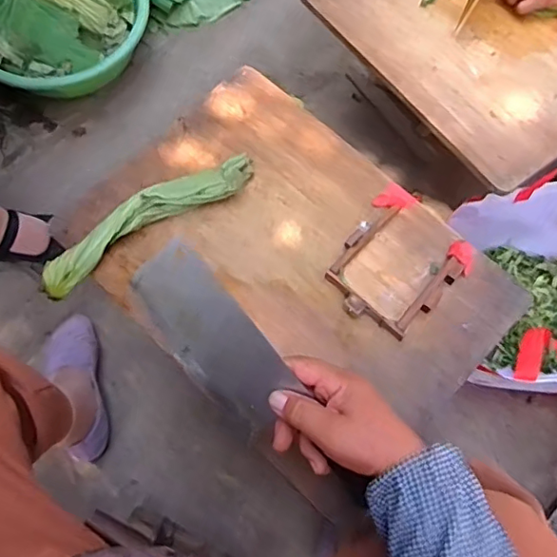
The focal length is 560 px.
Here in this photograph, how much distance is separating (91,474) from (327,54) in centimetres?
99.4

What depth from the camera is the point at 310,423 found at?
44.9 centimetres

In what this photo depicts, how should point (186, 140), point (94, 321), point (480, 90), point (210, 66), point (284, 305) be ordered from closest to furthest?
point (284, 305) < point (186, 140) < point (480, 90) < point (94, 321) < point (210, 66)

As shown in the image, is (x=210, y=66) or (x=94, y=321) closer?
(x=94, y=321)

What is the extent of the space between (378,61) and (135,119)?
0.520 metres

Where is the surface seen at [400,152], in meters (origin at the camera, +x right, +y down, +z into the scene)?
(0.257, -0.265, 1.171)

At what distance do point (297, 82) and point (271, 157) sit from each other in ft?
2.038

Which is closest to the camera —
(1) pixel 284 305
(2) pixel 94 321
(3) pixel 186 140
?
(1) pixel 284 305

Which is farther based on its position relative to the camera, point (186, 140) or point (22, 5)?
point (22, 5)

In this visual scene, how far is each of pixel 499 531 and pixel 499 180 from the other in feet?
1.759

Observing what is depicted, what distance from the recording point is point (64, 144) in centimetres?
112.0

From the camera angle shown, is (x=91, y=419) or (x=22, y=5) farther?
(x=22, y=5)

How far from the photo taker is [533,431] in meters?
0.971

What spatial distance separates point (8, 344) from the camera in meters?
1.059

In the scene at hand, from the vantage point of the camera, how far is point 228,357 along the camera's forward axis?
488mm

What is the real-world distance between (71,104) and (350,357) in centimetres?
84.1

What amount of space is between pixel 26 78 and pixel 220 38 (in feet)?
1.313

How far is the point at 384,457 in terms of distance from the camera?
17.15 inches

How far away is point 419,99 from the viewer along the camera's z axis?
859 mm

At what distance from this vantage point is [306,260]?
0.648 meters

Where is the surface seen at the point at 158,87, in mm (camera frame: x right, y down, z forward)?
(-251, -398, 1167)

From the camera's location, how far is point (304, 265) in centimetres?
64.7

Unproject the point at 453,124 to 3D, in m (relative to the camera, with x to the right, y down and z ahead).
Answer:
(0.267, -0.233, 0.848)
